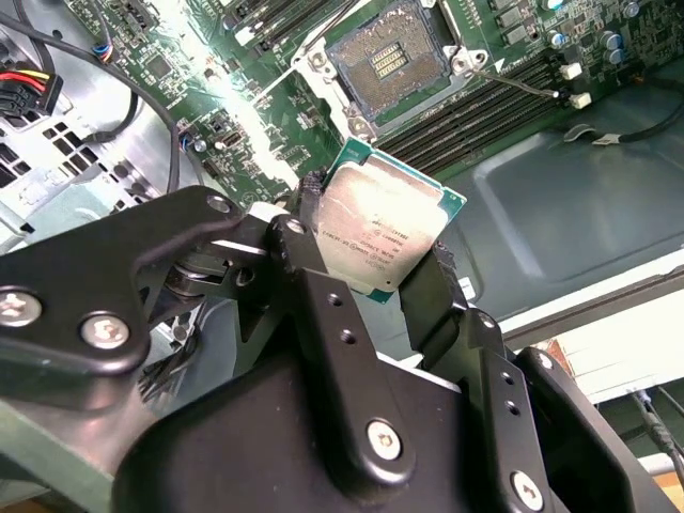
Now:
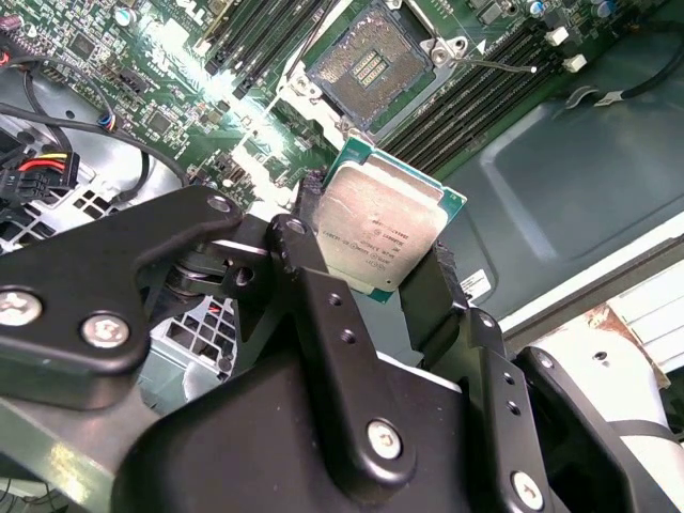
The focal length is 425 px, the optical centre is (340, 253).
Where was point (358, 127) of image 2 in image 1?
[365, 117]
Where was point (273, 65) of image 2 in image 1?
[293, 34]
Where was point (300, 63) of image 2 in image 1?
[322, 39]
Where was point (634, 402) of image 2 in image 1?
hidden
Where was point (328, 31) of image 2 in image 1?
[357, 13]
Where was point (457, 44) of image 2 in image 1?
[478, 57]
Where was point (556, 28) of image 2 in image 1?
[571, 63]
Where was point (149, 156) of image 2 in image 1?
[138, 98]
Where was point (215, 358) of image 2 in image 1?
[171, 325]
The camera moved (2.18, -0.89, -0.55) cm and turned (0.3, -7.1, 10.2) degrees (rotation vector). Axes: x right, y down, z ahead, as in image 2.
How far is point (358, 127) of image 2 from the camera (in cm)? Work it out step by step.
Same point in image 1: (365, 117)
Lens distortion: small
Corrected for the turn = (365, 117) rotated by (-0.3, 7.1, -10.2) degrees = (393, 111)
Disparity in x = 393 − 358 = 35 px
Pixels from centre = 393 − 340 = 53 px
Depth = (focal length × move right − pixels from centre × move ahead) / disparity = (425 × 2.18 − 53 × (-0.55)) / 35 = (926.5 − (-29.15)) / 35 = 955.65 / 35 = 27.3 cm
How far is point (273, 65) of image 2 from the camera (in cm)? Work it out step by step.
Same point in image 1: (293, 34)
Lens distortion: small
Corrected for the turn = (293, 34) rotated by (-0.3, 7.1, -10.2) degrees = (308, 46)
Disparity in x = 308 − 273 = 35 px
Pixels from centre = 308 − 340 = -32 px
Depth = (focal length × move right − pixels from centre × move ahead) / disparity = (425 × 2.18 − (-32) × (-0.55)) / 35 = (926.5 − 17.6) / 35 = 908.9 / 35 = 26.0 cm
